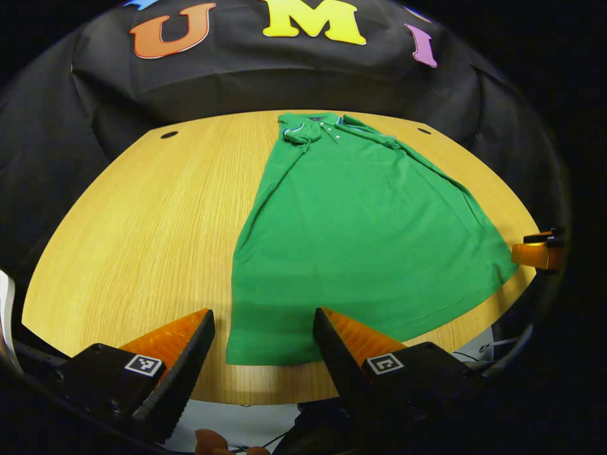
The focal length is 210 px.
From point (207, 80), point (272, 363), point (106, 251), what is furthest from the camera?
point (207, 80)

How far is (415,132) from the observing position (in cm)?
51.0

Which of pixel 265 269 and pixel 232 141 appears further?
pixel 232 141

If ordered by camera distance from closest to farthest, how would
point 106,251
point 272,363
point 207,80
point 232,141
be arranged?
1. point 272,363
2. point 106,251
3. point 232,141
4. point 207,80

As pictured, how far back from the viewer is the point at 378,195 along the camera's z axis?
256 mm

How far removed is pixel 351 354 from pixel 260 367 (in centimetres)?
7.3

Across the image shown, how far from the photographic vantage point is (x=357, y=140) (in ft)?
1.25

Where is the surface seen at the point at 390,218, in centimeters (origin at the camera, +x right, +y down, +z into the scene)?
(10.2, -1.2, 22.6)

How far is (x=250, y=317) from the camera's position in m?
0.14

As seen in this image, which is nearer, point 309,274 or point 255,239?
point 309,274

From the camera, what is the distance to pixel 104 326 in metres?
0.10

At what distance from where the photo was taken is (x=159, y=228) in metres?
0.20

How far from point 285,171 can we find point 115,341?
31.0cm

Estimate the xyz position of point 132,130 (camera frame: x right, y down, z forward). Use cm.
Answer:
(-61.6, -43.1, 49.7)

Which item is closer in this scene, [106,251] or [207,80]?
[106,251]

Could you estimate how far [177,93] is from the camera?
0.45m

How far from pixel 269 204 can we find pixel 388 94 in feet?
2.42

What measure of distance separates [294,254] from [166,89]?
2.428 ft

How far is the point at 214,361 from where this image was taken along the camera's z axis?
11.3 cm

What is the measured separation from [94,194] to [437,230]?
0.57m

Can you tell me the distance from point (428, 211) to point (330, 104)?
590mm

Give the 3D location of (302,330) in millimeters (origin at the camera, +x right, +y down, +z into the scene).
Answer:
(3, 87, 139)

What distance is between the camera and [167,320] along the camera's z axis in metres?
0.13
